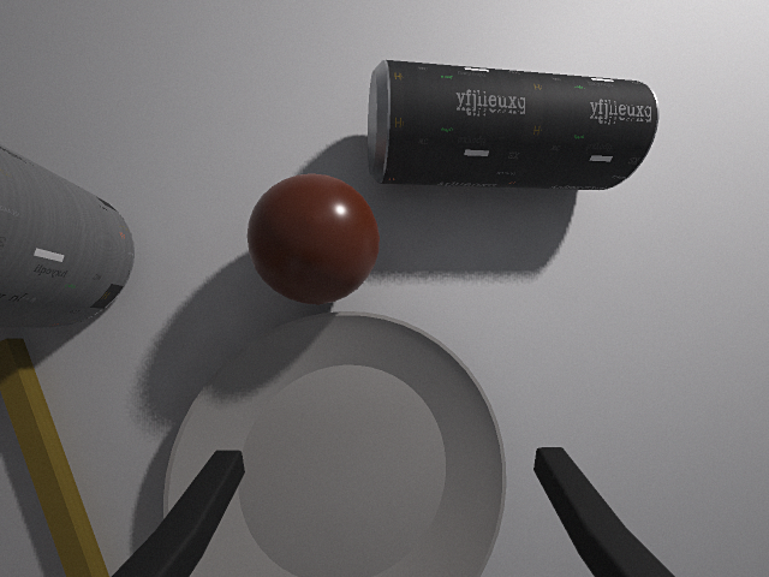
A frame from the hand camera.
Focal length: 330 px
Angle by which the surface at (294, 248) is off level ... 23 degrees
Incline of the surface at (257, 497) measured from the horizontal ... 0 degrees
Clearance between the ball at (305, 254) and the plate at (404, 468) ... 6mm
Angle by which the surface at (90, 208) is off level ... 89 degrees
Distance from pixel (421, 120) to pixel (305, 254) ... 74mm
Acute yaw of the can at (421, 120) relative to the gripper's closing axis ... 1 degree
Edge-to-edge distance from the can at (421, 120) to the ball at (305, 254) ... 16mm
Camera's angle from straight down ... 10 degrees
